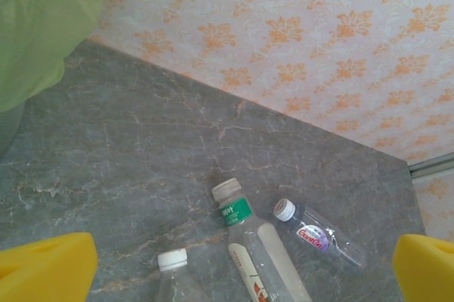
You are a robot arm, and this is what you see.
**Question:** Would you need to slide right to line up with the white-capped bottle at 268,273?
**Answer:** yes

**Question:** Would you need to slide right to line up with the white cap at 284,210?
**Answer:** yes

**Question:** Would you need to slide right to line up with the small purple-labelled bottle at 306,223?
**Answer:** yes

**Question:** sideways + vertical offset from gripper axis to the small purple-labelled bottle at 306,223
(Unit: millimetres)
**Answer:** You'd move 94 millimetres to the right and 244 millimetres down.

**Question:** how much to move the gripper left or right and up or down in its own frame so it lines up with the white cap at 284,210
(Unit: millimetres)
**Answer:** The sideways and vertical offset from the gripper's axis to the white cap at 284,210 is 61 millimetres to the right and 226 millimetres down.

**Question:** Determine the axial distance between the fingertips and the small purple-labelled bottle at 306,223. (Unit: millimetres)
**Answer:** About 283 millimetres.

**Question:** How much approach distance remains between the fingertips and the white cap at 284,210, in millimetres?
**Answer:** Looks like 292 millimetres.

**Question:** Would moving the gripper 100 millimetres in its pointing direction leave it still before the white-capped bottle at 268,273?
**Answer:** yes

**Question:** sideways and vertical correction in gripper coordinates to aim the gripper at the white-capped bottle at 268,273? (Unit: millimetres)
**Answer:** The in-plane displacement from the gripper axis to the white-capped bottle at 268,273 amounts to 32 millimetres to the right and 248 millimetres down.

